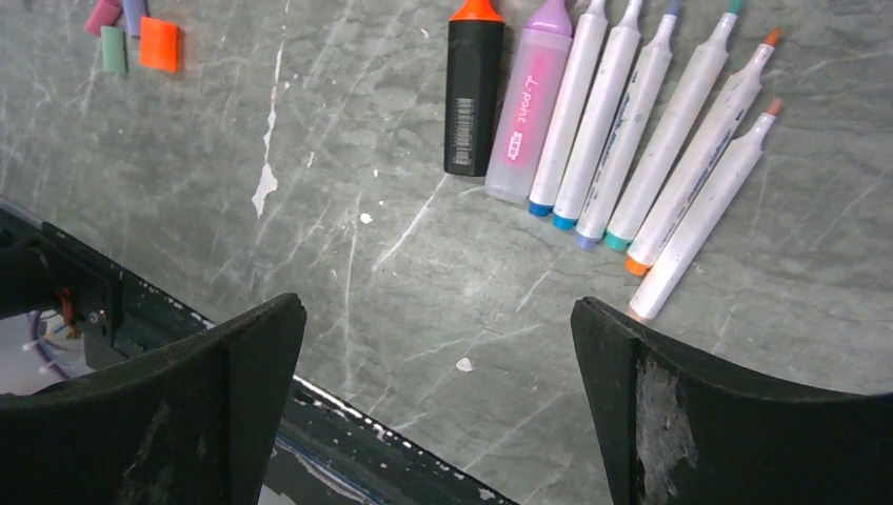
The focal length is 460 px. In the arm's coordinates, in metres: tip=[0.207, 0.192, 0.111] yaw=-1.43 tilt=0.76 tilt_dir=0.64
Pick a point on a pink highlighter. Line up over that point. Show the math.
Pink highlighter: at (527, 115)
Where the gripper would land: (526, 247)
Error right in the picture ~ 0.002 m
Error up in the picture ~ 0.065 m
Picture right, in the arm's axes = (cos(yaw), sin(yaw)) = (cos(-1.43), sin(-1.43)) = (0.140, -0.990)
Picture up, in the arm's axes = (-sin(yaw), cos(yaw)) = (0.990, 0.140)
Move = error right * picture right + error up * picture up = 0.002 * (0.140, -0.990) + 0.065 * (0.990, 0.140) = (0.065, 0.007) m
Goal = tip + move = (0.207, 0.192) + (0.065, 0.007) = (0.272, 0.199) m
Distance to move = sqrt(0.065**2 + 0.007**2) = 0.065 m
Lined up already (within 0.02 m)? 0.065 >= 0.02, so no
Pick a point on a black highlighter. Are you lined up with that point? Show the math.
Black highlighter: at (474, 95)
Where the gripper would land: (526, 247)
Error right in the picture ~ -0.024 m
Error up in the picture ~ 0.076 m
Picture right, in the arm's axes = (cos(yaw), sin(yaw)) = (cos(-1.43), sin(-1.43)) = (0.140, -0.990)
Picture up, in the arm's axes = (-sin(yaw), cos(yaw)) = (0.990, 0.140)
Move = error right * picture right + error up * picture up = -0.024 * (0.140, -0.990) + 0.076 * (0.990, 0.140) = (0.072, 0.034) m
Goal = tip + move = (0.207, 0.192) + (0.072, 0.034) = (0.279, 0.226) m
Distance to move = sqrt(0.072**2 + 0.034**2) = 0.080 m
Lined up (within 0.02 m)? 0.080 >= 0.02, so no
